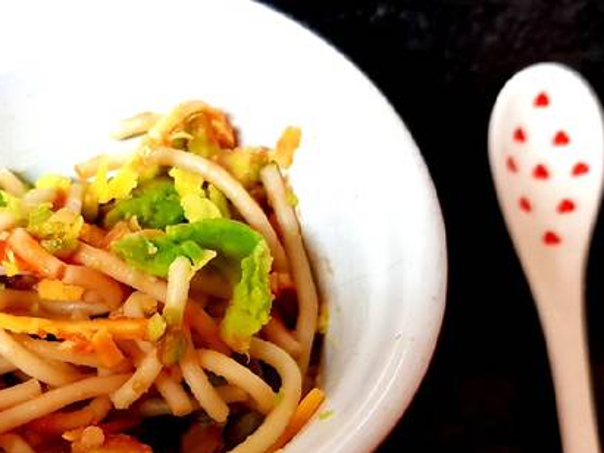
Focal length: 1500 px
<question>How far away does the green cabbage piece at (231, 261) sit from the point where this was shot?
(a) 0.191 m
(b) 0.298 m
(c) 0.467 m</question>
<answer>(b) 0.298 m</answer>
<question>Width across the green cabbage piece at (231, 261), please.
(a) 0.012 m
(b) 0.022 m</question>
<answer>(b) 0.022 m</answer>
